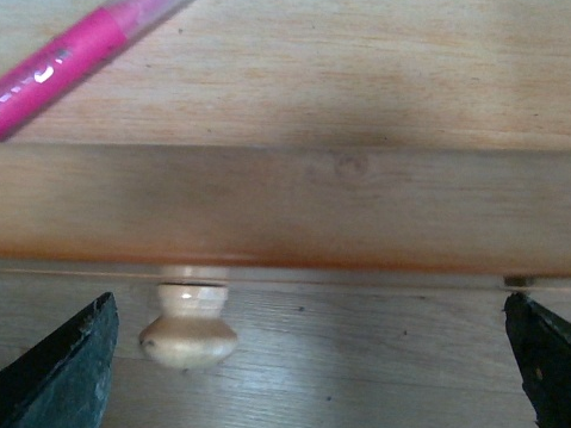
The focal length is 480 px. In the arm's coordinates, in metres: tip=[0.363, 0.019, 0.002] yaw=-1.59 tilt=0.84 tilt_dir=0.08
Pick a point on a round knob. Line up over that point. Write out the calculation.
Round knob: pixel (190, 337)
Going straight down, the gripper lands at: (301, 304)
Error right in the picture ≈ -0.028 m
Error up in the picture ≈ -0.007 m
Picture right, in the arm's axes = (cos(yaw), sin(yaw)) = (cos(-1.59), sin(-1.59)) = (-0.019, -1.000)
Picture up, in the arm's axes = (-sin(yaw), cos(yaw)) = (1.000, -0.019)
Move = error right * picture right + error up * picture up = -0.028 * (-0.019, -1.000) + (-0.007) * (1.000, -0.019) = (-0.006, 0.028) m
New position = tip + move = (0.363, 0.019) + (-0.006, 0.028) = (0.357, 0.047) m
Distance to move = sqrt((-0.006)^2 + 0.028^2) = 0.029 m
Lined up before moving (within 0.02 m)? 0.029 >= 0.02, so no
